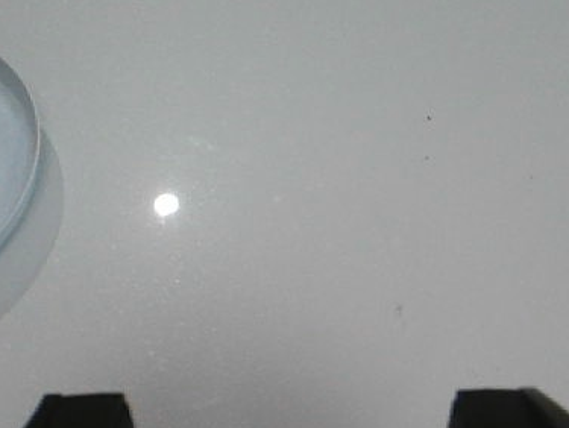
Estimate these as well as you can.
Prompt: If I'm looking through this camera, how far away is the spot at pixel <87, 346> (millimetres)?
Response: The spot at pixel <87, 346> has a depth from the camera of 360 mm.

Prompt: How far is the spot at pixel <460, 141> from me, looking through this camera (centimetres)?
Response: In camera coordinates, the spot at pixel <460, 141> has a depth of 41.3 cm.

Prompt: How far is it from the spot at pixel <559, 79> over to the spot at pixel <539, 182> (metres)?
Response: The distance of the spot at pixel <559, 79> from the spot at pixel <539, 182> is about 0.072 m.

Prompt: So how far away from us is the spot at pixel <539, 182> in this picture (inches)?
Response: The spot at pixel <539, 182> has a depth from the camera of 15.7 in.

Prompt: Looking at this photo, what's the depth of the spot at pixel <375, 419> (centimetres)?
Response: The spot at pixel <375, 419> has a depth from the camera of 33.8 cm.

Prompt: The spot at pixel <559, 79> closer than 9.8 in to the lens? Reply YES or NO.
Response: NO.

